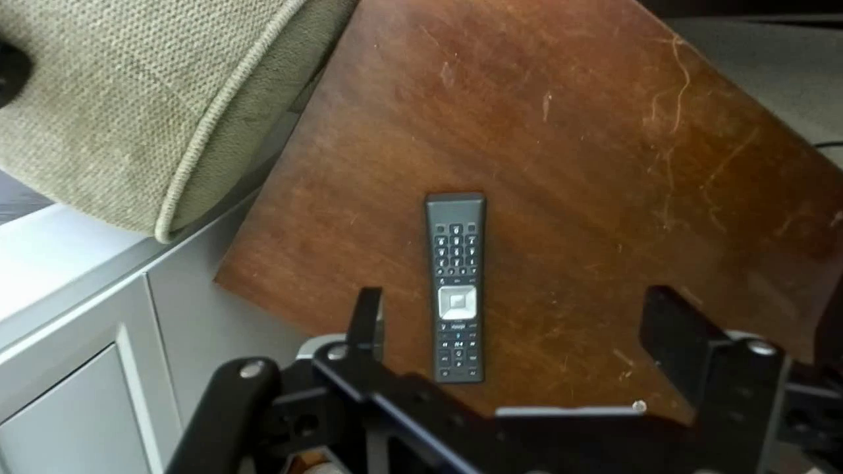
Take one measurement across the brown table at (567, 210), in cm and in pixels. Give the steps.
Physical size ≈ 52.0 cm
Edge pixels: (313, 96), (817, 322)
Size in the image = √((817 − 313)² + (322 − 96)²) = 552 px
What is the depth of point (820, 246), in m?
0.445
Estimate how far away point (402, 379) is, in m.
0.097
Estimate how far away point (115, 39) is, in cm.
26.6
